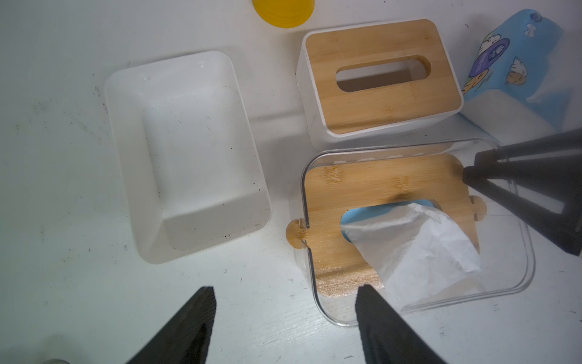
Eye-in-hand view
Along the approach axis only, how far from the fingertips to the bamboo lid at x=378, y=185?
It's 4.2 in.
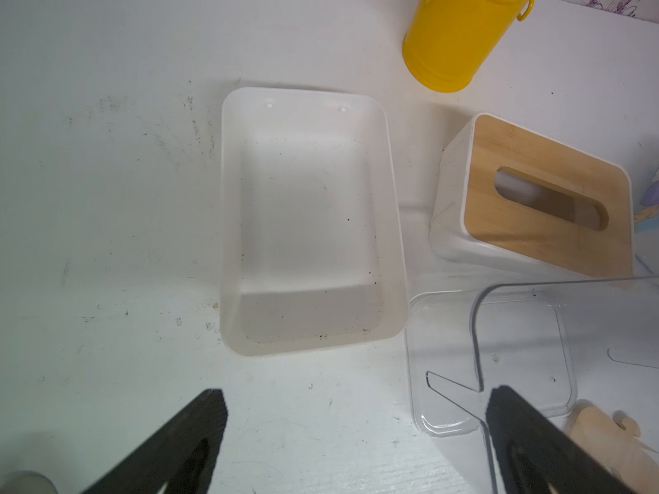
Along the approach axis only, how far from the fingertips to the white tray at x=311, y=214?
It's 7.0 in.
